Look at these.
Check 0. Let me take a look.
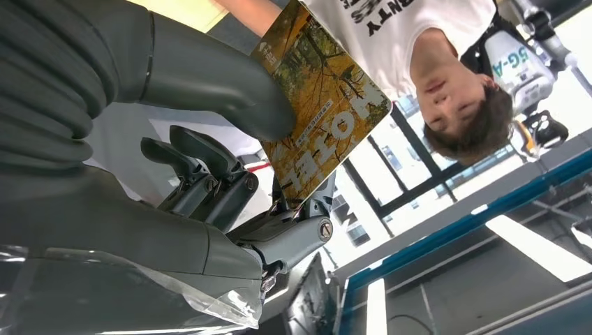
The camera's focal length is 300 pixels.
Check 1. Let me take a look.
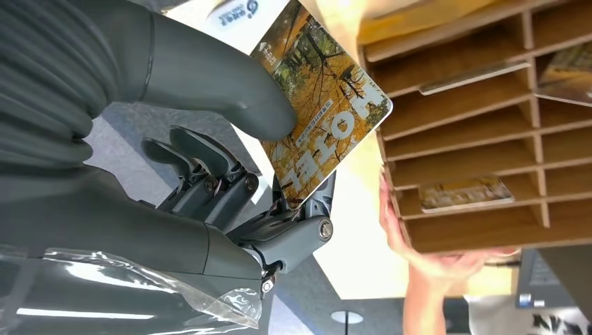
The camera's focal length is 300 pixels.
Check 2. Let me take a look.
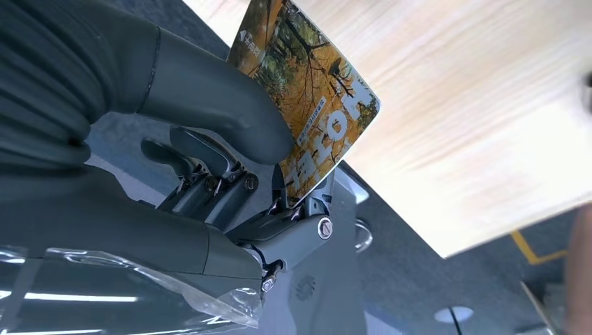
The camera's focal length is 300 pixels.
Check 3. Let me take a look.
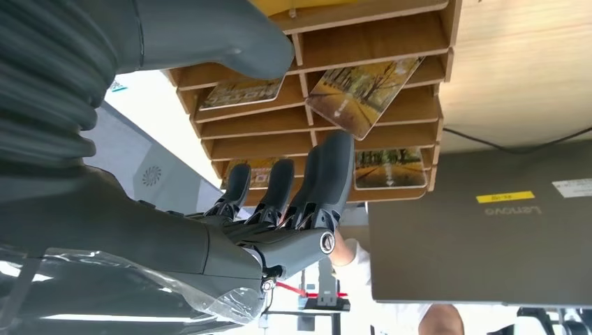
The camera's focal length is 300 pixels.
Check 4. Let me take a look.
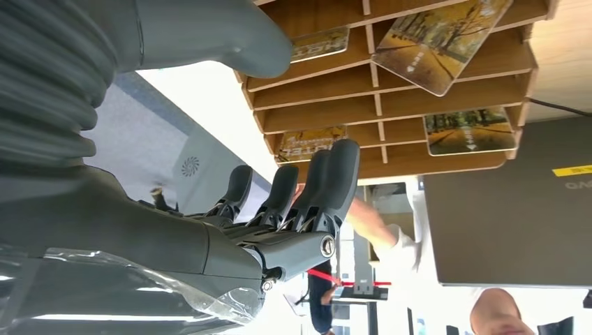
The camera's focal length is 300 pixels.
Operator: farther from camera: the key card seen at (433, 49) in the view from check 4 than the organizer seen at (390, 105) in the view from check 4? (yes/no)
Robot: no
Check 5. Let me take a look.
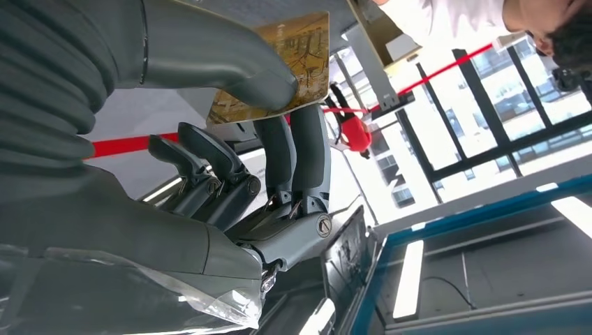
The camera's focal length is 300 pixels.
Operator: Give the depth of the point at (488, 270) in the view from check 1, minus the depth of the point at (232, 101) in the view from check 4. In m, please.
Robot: 0.09 meters
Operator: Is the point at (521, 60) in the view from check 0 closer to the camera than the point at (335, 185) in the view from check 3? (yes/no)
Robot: no
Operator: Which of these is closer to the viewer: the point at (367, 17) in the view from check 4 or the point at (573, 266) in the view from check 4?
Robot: the point at (367, 17) in the view from check 4
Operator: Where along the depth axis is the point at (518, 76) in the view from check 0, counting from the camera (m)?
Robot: approx. 1.66 meters
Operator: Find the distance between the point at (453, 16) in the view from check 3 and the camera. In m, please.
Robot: approx. 0.18 meters
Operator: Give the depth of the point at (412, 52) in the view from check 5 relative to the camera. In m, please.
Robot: approx. 2.27 meters
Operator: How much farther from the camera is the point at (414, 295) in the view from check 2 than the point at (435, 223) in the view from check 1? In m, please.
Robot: 2.02 meters
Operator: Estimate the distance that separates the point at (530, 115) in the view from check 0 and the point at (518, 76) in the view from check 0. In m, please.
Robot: approx. 0.26 meters
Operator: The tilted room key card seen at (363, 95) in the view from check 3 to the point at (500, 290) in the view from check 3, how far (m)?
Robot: approx. 0.26 meters
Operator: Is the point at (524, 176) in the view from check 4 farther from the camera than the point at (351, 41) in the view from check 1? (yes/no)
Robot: yes
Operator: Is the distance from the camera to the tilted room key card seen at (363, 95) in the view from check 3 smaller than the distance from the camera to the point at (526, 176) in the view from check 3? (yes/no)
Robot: yes
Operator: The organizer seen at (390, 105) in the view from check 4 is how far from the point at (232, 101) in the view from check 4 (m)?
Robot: approx. 0.24 meters
